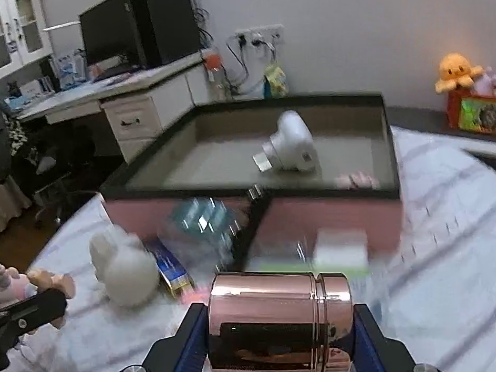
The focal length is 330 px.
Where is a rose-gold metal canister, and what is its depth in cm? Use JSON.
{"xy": [276, 326], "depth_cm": 10.2}
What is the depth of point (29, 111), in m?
1.520
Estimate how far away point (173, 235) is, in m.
0.300
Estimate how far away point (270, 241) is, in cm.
27.8
